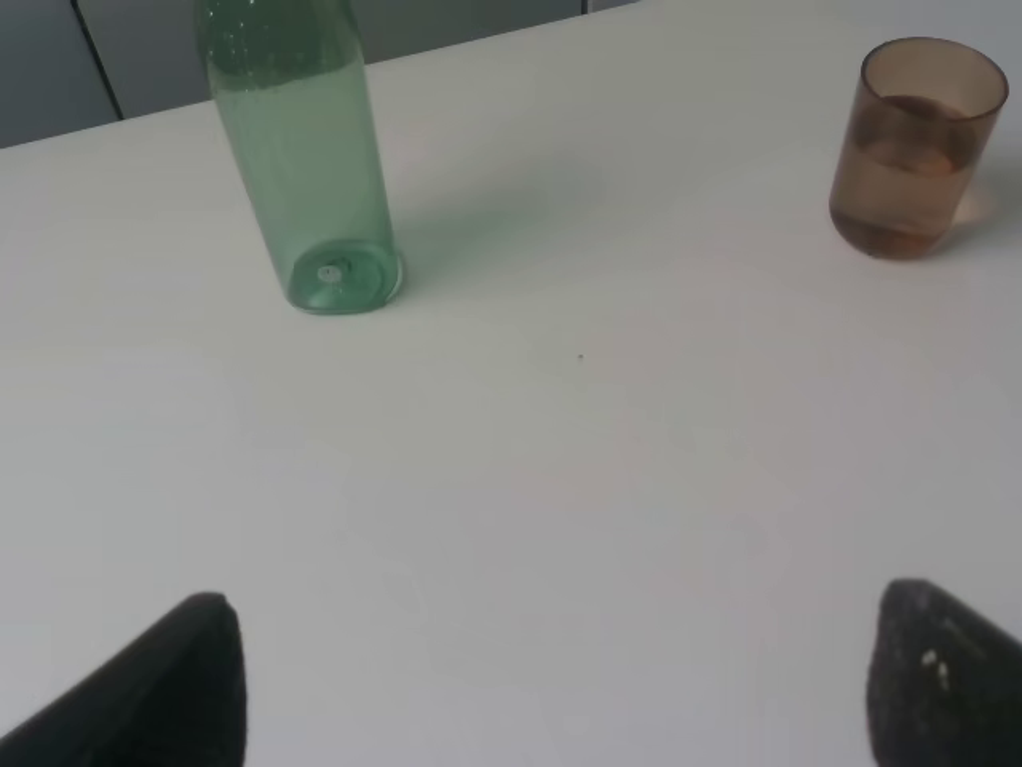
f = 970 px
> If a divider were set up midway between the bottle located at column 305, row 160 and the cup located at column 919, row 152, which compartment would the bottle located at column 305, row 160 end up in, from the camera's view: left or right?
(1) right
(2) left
(2)
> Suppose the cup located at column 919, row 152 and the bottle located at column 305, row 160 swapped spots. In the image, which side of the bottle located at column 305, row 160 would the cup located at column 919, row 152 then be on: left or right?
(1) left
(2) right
(1)
